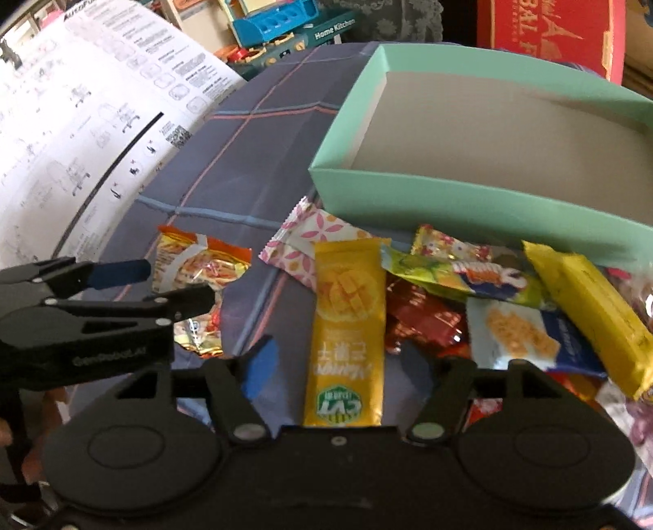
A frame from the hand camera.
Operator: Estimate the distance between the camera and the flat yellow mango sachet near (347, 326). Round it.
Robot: 18 centimetres
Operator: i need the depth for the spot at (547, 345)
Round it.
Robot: 12 centimetres
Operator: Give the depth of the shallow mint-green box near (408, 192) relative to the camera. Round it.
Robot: 19 centimetres
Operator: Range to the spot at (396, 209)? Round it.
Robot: 20 centimetres
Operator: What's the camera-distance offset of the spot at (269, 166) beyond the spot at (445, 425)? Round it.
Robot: 24 centimetres
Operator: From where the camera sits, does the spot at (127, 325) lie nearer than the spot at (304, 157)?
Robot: yep
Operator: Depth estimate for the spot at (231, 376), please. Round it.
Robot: 8 centimetres
